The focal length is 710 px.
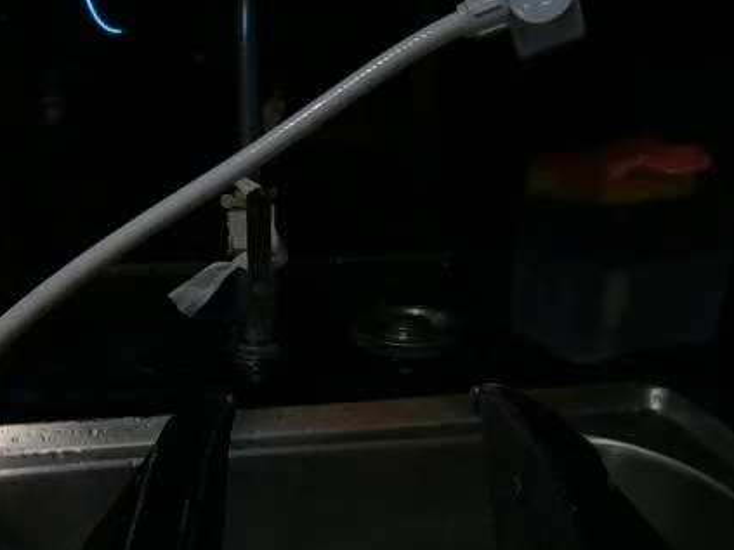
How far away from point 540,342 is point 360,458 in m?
0.155

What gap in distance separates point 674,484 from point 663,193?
174 mm

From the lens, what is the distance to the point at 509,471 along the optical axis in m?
0.094

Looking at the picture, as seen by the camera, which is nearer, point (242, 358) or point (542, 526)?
point (542, 526)

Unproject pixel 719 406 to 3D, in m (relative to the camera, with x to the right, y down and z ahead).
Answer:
(0.212, 0.080, 0.436)

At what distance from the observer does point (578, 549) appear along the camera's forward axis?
0.073 metres

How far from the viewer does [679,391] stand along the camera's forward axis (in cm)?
45.6

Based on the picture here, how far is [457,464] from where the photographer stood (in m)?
0.427

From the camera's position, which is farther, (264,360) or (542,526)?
(264,360)

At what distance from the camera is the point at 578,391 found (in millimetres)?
456

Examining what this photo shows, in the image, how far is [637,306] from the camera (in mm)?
468

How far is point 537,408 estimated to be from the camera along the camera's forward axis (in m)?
0.095

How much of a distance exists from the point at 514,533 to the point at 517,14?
0.900ft

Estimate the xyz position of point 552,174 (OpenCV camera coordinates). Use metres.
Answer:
(0.119, -0.064, 0.467)

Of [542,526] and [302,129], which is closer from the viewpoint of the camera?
[542,526]

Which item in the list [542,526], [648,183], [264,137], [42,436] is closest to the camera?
[542,526]

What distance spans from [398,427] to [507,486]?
0.334m

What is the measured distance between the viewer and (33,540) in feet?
1.238

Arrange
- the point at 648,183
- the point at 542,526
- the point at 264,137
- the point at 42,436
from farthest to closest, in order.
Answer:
1. the point at 648,183
2. the point at 42,436
3. the point at 264,137
4. the point at 542,526

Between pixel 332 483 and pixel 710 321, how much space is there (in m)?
0.281

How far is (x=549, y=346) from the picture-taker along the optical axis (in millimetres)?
479

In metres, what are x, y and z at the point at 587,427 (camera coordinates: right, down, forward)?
(0.137, 0.096, 0.443)
